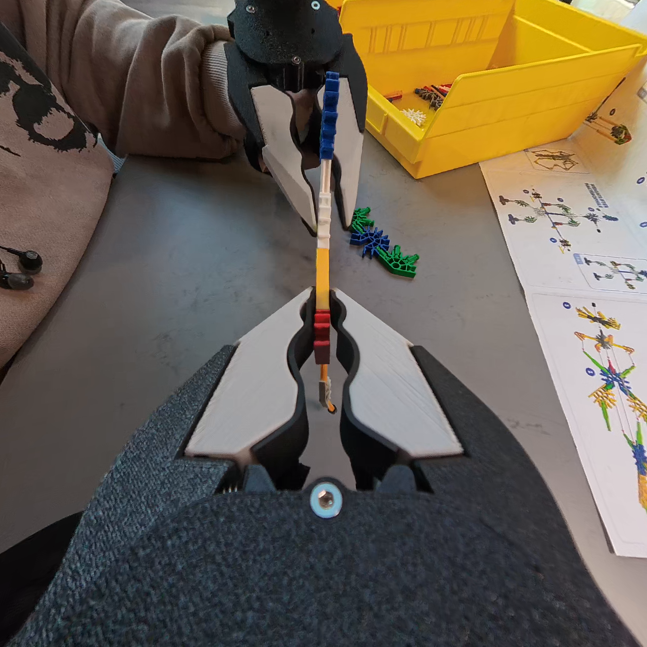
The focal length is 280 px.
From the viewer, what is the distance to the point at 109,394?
0.631 ft

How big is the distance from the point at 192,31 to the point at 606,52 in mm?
402

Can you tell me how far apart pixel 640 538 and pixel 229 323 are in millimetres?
297

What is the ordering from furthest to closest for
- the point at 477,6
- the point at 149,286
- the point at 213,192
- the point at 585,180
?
1. the point at 477,6
2. the point at 585,180
3. the point at 213,192
4. the point at 149,286

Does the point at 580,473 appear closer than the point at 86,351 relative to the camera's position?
Yes

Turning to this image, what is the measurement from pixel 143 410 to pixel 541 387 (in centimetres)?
28.4

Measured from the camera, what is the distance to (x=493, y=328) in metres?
0.231

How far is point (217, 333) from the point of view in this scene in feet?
0.716

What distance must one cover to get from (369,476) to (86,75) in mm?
445

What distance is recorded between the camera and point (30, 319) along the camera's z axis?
0.667ft

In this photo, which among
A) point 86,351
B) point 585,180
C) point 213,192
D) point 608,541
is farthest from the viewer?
point 585,180

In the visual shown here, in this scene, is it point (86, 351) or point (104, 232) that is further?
point (104, 232)

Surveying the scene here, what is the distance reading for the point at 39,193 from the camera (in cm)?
22.4

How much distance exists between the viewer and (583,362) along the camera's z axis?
8.62 inches

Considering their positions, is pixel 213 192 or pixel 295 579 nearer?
pixel 295 579

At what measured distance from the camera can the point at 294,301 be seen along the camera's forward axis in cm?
12.3

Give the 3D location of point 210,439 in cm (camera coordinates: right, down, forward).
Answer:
(-2.7, 2.8, 6.7)

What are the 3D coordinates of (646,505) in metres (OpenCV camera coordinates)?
(0.201, 0.113, 0.172)

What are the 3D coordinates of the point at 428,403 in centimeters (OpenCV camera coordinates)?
(2.8, 2.2, 7.6)

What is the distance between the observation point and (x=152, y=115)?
0.947ft

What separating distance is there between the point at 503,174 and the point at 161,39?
1.274 ft

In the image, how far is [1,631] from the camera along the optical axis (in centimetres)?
12.2

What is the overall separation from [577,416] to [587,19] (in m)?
0.481
